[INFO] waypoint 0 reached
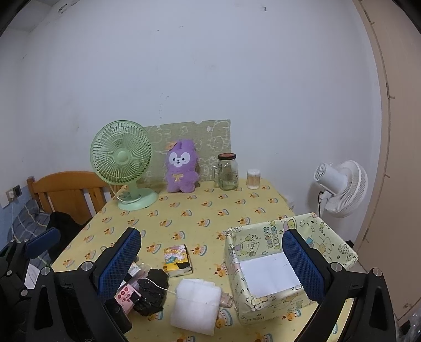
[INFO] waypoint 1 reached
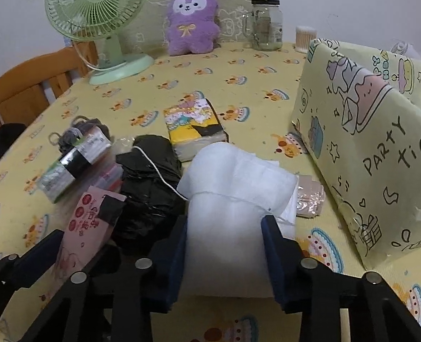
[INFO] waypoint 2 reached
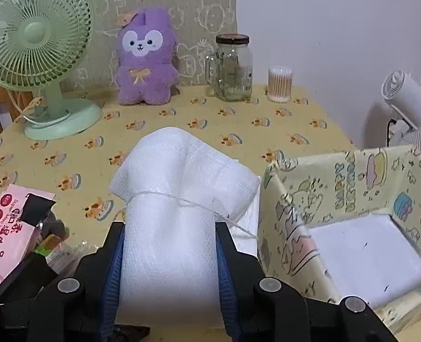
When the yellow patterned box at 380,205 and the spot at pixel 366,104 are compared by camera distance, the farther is the spot at pixel 366,104.
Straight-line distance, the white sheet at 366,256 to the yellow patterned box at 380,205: 2.7 in.
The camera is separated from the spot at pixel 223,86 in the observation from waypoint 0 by 26.9 in.
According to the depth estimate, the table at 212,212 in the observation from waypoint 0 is 21.1 in from the camera.
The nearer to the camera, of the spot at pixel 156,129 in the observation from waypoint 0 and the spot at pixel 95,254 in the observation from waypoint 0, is the spot at pixel 95,254 in the observation from waypoint 0.
